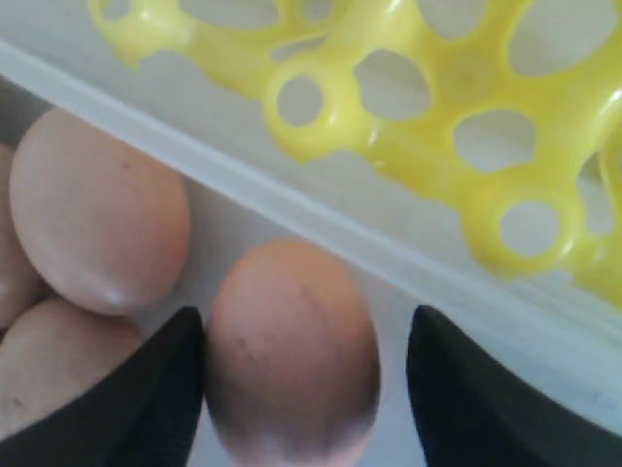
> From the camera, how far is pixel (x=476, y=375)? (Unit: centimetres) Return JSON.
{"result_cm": 8.5}
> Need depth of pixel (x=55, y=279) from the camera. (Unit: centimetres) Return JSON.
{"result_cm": 11.6}
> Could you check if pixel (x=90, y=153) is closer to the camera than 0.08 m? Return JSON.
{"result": false}
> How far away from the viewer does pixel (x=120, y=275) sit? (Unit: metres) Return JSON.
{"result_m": 0.114}
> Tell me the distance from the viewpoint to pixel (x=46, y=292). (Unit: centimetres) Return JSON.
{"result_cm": 14.0}
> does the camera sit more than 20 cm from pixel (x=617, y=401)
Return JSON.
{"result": false}
